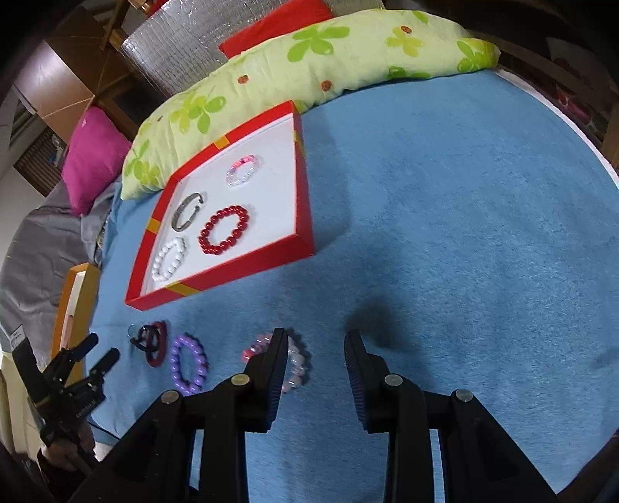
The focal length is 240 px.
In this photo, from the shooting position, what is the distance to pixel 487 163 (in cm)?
15.3

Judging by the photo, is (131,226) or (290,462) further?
(131,226)

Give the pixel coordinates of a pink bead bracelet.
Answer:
(296, 360)

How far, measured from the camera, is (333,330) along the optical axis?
15.1cm

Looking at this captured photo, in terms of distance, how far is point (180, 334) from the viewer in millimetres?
203

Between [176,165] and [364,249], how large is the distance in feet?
1.397

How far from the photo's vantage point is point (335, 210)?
0.638ft

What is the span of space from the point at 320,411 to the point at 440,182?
7.62 inches

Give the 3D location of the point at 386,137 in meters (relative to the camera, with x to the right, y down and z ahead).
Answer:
(0.078, -0.144, 0.214)

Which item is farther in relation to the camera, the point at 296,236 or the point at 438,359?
the point at 296,236

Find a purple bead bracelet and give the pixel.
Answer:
(188, 364)

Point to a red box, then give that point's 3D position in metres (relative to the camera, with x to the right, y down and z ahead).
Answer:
(248, 271), at (-0.055, -0.001, 0.196)

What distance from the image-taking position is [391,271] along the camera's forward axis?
152mm

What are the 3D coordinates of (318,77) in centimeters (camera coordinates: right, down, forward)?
(0.8, -28.5, 25.8)

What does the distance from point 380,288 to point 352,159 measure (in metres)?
0.140

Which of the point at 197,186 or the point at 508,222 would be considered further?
the point at 197,186

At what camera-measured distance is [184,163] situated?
1.238 feet

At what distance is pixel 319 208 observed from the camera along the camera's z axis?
20.3 centimetres

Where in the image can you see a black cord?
(153,343)

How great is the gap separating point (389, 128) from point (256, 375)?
0.265 m

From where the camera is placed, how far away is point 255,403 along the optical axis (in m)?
0.073
